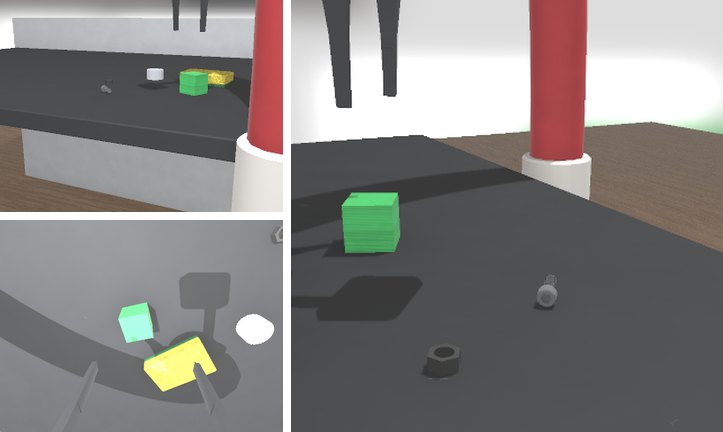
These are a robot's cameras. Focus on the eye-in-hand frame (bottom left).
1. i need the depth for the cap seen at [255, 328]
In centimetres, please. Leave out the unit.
21.6
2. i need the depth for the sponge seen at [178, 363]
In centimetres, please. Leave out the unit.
24.6
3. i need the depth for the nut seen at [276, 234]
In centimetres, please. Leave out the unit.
17.2
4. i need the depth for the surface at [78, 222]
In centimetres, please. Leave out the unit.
17.8
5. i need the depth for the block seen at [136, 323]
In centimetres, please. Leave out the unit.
19.7
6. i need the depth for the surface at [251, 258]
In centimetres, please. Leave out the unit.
19.2
